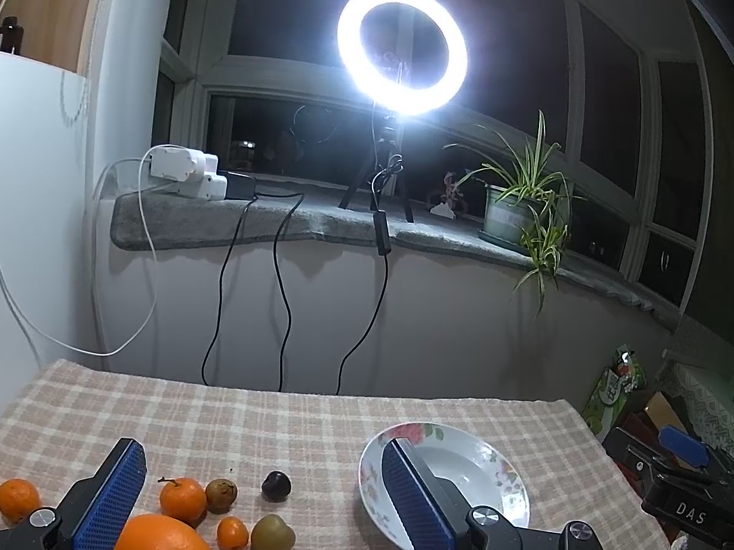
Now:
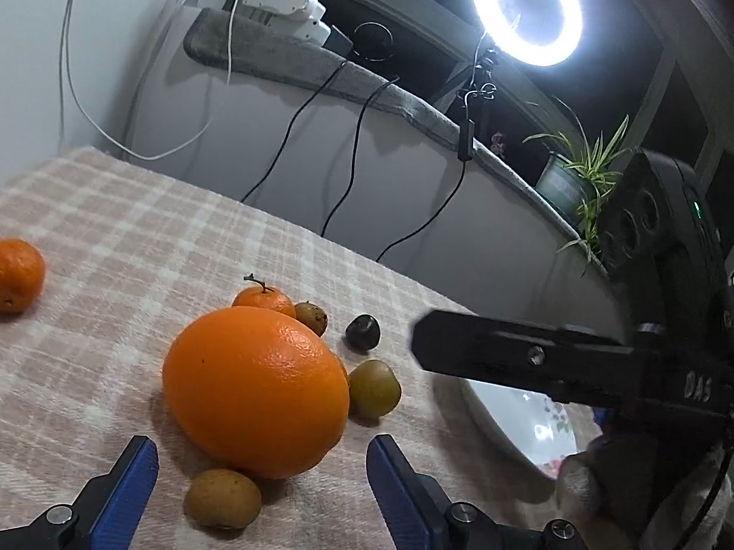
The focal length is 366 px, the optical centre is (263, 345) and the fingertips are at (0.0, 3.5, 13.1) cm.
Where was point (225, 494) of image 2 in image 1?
out of view
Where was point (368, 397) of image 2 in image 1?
[263, 546]
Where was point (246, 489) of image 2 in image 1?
out of view
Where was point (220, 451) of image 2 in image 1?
out of view
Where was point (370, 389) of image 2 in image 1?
[268, 538]
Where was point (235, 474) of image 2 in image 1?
out of view
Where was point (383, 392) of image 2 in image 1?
[278, 538]
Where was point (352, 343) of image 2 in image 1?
[268, 495]
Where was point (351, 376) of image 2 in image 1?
[253, 530]
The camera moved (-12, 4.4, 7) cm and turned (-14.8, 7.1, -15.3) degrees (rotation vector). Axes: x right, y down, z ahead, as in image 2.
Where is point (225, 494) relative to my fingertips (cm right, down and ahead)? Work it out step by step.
Same point in image 1: out of view, so can't triangulate
Estimated depth ≈ 12.0 cm
Right of the camera ≈ -1.4 cm
Down from the camera ≈ 5.2 cm
Offset = (right, down, depth) - fingertips = (-1.4, 5.2, 12.0) - (0.0, 3.5, 13.1) = (-1.4, 1.7, -1.1) cm
Between the fingers? maybe
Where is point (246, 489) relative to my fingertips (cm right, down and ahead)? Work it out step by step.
Same point in image 1: out of view, so can't triangulate
Estimated depth ≈ 12.4 cm
Right of the camera ≈ -0.6 cm
Down from the camera ≈ 5.2 cm
Offset = (right, down, depth) - fingertips = (-0.6, 5.2, 12.4) - (0.0, 3.5, 13.1) = (-0.6, 1.7, -0.7) cm
Between the fingers? maybe
